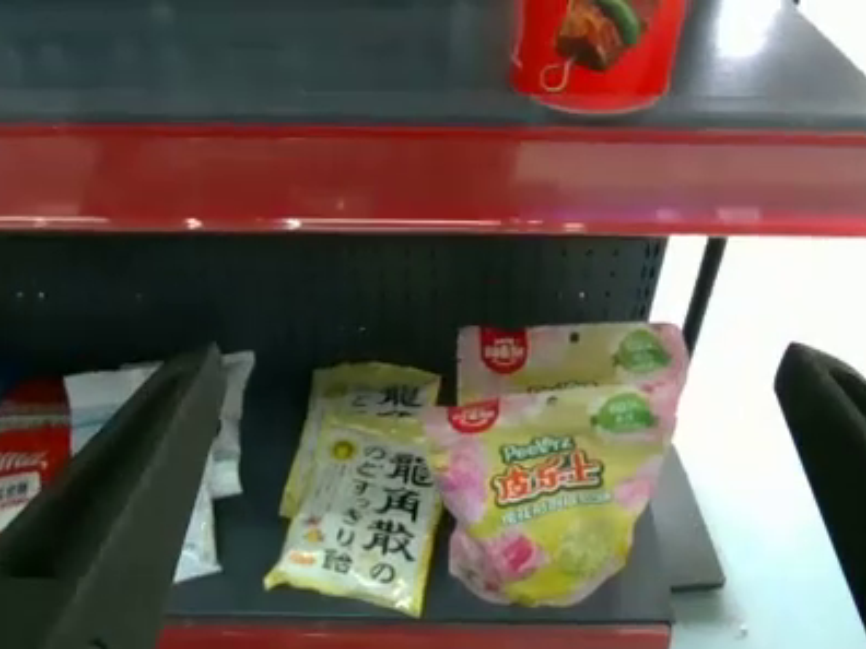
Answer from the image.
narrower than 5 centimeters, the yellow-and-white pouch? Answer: no
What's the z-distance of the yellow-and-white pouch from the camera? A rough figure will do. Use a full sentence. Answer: The camera sees the yellow-and-white pouch at a depth of 63 centimeters.
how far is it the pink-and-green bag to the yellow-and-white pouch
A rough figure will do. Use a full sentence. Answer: The segment joining the pink-and-green bag and the yellow-and-white pouch has a length of 20 centimeters.
